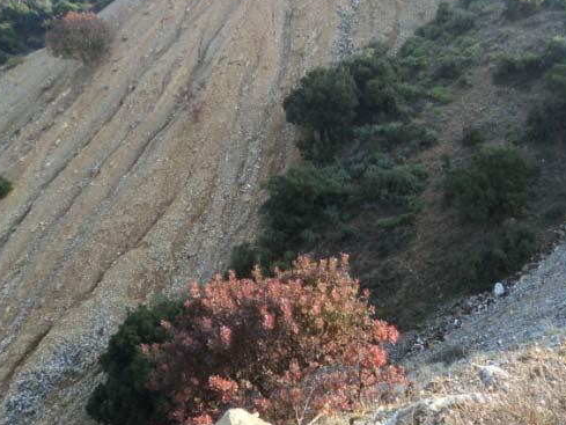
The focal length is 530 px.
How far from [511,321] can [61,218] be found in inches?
658

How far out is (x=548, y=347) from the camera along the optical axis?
23.6 feet

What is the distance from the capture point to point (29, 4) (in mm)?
46455

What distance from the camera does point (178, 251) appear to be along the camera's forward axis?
59.8 feet

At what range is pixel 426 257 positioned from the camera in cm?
1315

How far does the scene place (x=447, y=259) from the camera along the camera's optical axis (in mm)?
12798

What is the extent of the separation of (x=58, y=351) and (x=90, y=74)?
55.4ft

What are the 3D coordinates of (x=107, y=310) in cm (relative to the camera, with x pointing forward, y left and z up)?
(1649, 530, -297)

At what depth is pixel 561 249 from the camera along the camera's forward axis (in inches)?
470

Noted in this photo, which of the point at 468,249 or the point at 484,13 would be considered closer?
the point at 468,249

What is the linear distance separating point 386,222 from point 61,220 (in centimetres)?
1265

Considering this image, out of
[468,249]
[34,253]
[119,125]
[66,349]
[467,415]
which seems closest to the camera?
[467,415]

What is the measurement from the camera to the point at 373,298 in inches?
508

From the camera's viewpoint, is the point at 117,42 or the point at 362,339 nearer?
the point at 362,339

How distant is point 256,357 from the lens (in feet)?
24.7

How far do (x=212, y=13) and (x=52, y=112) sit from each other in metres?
10.1

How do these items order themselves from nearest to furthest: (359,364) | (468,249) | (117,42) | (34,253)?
(359,364) → (468,249) → (34,253) → (117,42)

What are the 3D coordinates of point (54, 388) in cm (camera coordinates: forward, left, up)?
(1471, 607, -469)

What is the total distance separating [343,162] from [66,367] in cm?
1060

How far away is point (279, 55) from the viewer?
85.7ft

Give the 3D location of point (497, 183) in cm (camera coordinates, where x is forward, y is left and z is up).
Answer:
(1323, -548, 74)

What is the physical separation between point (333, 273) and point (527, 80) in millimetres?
13601

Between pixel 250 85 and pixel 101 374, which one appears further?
pixel 250 85
